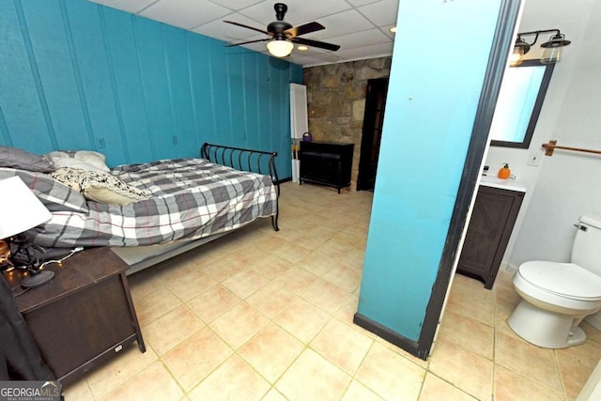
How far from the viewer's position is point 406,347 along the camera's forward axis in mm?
1414

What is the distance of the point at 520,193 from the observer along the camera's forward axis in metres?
1.74

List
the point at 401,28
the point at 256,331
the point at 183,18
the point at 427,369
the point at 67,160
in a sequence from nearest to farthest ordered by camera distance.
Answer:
1. the point at 401,28
2. the point at 427,369
3. the point at 256,331
4. the point at 67,160
5. the point at 183,18

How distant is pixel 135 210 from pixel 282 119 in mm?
3618

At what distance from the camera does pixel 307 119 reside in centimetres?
517

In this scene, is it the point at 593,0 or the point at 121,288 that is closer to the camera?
the point at 121,288

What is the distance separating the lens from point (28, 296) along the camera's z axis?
3.31 ft

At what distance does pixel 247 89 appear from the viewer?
4.00 m

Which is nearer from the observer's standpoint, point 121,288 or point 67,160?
point 121,288

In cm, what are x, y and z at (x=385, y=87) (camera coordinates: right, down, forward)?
(149, -198, 420)

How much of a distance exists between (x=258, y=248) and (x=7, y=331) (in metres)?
1.77

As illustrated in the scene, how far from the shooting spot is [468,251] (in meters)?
2.04

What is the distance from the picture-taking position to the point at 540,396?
3.92ft

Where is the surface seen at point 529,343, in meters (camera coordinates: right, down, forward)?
(1.43, 0.89, 1.49)

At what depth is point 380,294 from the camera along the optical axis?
1.46 metres

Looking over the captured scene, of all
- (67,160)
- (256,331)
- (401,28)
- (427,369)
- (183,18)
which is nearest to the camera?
(401,28)

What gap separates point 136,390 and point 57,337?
1.47ft

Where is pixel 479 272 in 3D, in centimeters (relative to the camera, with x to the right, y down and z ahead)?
(152, 61, 202)

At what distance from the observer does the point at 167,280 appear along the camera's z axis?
2.01 meters

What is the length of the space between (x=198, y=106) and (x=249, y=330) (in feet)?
10.2

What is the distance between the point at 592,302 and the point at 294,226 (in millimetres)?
2430

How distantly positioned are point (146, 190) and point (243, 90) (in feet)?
8.49

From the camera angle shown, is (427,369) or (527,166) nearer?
(427,369)
